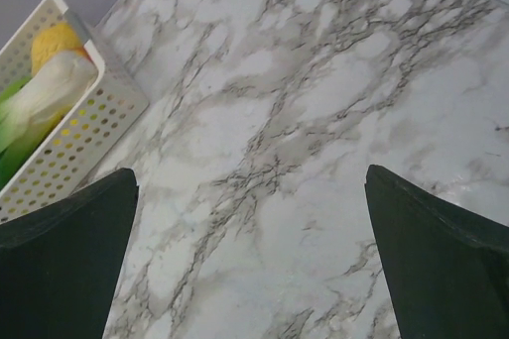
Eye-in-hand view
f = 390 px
Prompt: The white perforated basket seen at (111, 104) sideways from the fingers: how far, in metres? Round it.
Response: 0.17 m left

Prompt: What's the approach distance from the fingertips to the white perforated basket, in metres? Round it.
Response: 0.22 m

